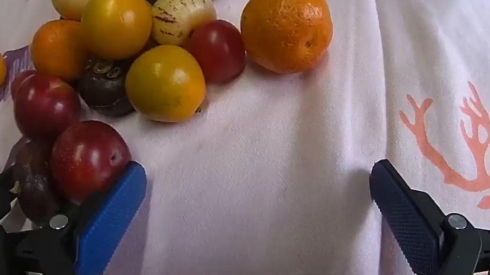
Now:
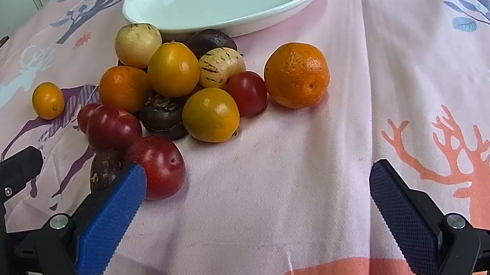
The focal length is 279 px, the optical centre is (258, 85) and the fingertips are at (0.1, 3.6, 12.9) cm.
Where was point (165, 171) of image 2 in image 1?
[103, 174]
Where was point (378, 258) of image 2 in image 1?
out of view
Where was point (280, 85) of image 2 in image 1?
[263, 43]
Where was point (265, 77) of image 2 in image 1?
[242, 29]
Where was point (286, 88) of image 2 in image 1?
[273, 47]
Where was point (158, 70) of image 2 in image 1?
[92, 23]
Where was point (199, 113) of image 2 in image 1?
[146, 85]
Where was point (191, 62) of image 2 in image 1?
[138, 10]
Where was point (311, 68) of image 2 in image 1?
[309, 19]
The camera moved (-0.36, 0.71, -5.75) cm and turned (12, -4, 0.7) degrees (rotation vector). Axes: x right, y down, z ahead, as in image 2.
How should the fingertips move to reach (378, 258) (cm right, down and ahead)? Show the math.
In image 1: out of view, so can't triangulate
Depth ≈ 11.4 cm
Right of the camera ≈ 6.2 cm
Down from the camera ≈ 9.0 cm
Offset = (right, down, depth) − fingertips = (6.2, 9.0, 11.4) − (0.1, 3.6, 12.9) = (6.1, 5.4, -1.5) cm
Would closing now pinch that exact spot? no
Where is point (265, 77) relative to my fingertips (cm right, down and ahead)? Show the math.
In image 1: (242, 29)
Lens distortion: small
Without the rotation = (242, 29) rotated by (-12, 4, -0.7) degrees = (261, 88)
Parallax in y = 88 − 77 = 11 px
Pixels from centre = 88 − 85 = 3 px
Depth = (focal length × move down − pixels from centre × move ahead) / parallax = (279 × 0.71 − 3 × (-5.75)) / 11 = (198.09 − (-17.25)) / 11 = 215.34 / 11 = 19.6 cm
Right of the camera = (x − centre x) × depth / focal length = (265 − 258) × 19.6 / 279 = 0.5 cm
Down from the camera = (y − centre y) × depth / focal length = (77 − 85) × 19.6 / 279 = -0.6 cm
Offset = (right, down, depth) − fingertips = (0.5, -0.6, 19.6) − (0.1, 3.6, 12.9) = (0.4, -4.2, 6.7) cm
Would closing now pinch that exact spot? no
